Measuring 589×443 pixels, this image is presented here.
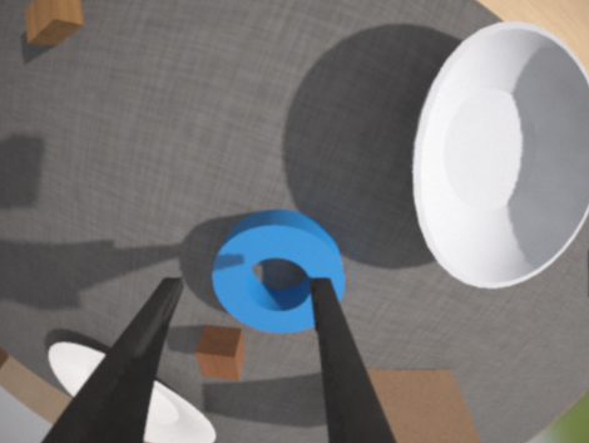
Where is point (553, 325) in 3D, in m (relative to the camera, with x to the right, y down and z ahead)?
(0.246, 0.100, 0.176)

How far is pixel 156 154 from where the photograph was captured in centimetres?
12.6

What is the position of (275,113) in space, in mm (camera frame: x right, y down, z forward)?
(-9, -47, 118)

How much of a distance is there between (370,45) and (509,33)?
61mm

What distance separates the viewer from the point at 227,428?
9.27 inches

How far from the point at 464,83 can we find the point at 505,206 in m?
0.07

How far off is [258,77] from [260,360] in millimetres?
176

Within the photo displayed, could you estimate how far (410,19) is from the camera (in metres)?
0.10

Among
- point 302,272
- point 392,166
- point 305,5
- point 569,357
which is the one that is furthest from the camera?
point 569,357

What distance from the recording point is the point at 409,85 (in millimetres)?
111

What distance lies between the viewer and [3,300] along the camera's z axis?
18.6cm

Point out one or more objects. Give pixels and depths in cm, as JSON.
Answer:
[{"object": "box", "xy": [427, 414], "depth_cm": 14.8}, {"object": "block", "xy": [221, 352], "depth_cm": 15.0}, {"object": "bowl", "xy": [506, 154], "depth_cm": 11.6}, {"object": "plate", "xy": [162, 409], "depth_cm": 22.2}]

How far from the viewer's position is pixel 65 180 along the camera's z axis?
132 millimetres

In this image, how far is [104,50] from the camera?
10.4cm

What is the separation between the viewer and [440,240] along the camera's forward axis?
11.3cm

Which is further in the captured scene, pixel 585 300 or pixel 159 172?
pixel 585 300

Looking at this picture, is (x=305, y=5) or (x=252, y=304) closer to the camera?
(x=305, y=5)

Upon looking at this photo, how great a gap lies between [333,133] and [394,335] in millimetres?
135
